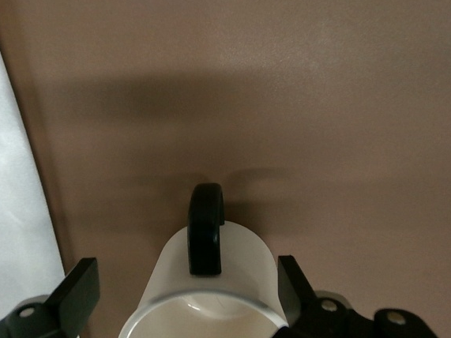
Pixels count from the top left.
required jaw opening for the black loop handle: 0.015 metres
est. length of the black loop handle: 0.050 metres
